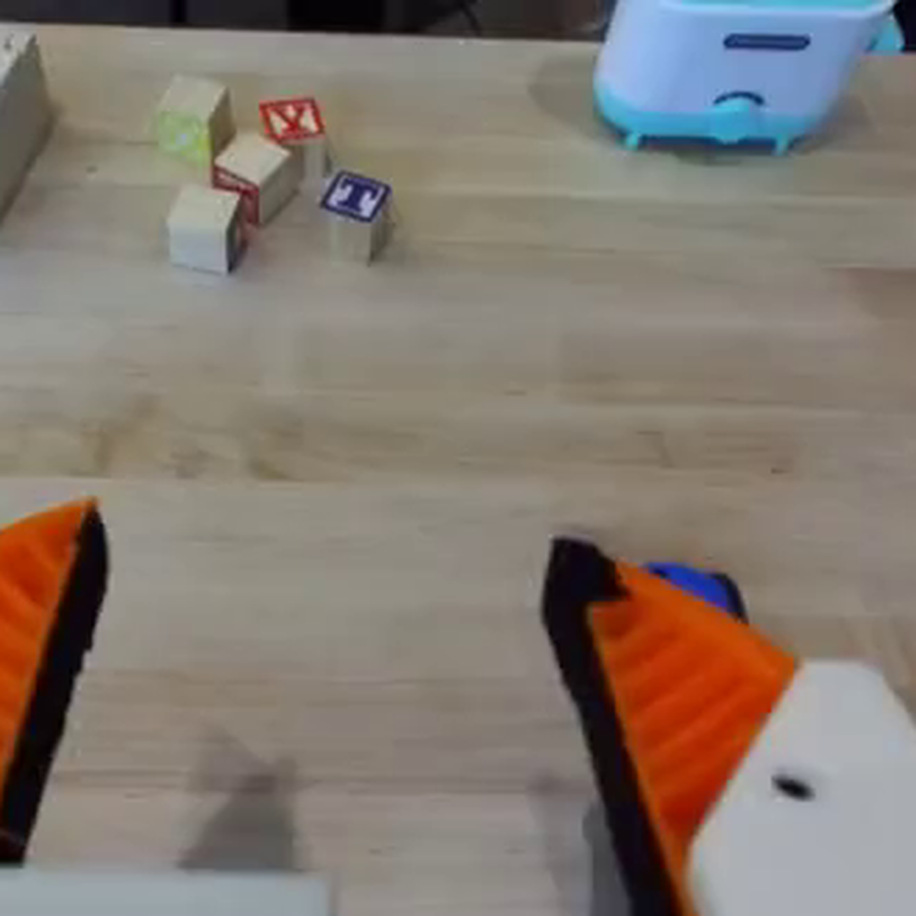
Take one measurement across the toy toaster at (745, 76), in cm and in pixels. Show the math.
Physical size ≈ 12.8 cm
Edges: (594, 76), (850, 76)
Size in the image = 850 − 594 = 256 px
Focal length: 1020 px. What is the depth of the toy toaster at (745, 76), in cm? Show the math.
Distance = focal length × physical size / size in the image = 1020 × 12.8 / 256 = 51.0 cm
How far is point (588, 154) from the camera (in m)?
0.571
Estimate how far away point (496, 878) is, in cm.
37.4
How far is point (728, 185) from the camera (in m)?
0.563
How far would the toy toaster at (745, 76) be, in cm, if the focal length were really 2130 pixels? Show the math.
Distance = focal length × physical size / size in the image = 2130 × 12.8 / 256 = 106.5 cm
